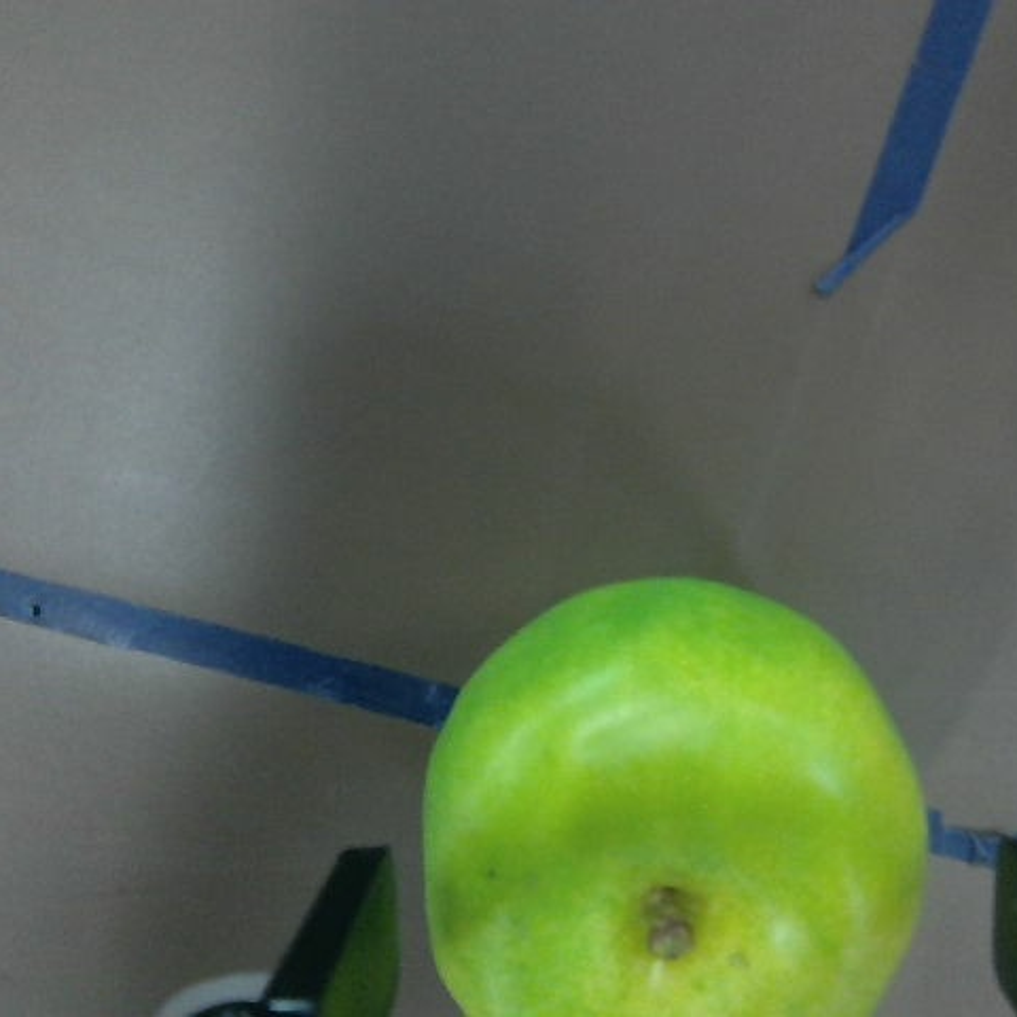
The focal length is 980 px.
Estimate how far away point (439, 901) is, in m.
0.15
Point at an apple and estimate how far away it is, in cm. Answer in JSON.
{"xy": [674, 806], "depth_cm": 13.6}
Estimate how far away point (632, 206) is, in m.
0.18
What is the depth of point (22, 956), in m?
0.21
